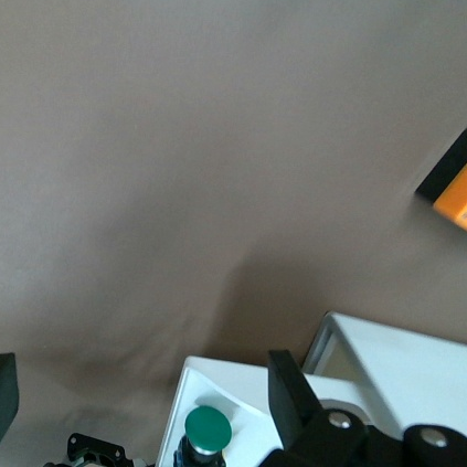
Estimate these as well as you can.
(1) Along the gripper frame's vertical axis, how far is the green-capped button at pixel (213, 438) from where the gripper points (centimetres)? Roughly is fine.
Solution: 17 cm down.
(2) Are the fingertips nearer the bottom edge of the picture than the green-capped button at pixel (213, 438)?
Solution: No.
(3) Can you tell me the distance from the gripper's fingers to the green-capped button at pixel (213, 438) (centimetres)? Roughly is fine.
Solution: 26 cm.
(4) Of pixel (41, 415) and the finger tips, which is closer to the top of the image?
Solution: The finger tips.
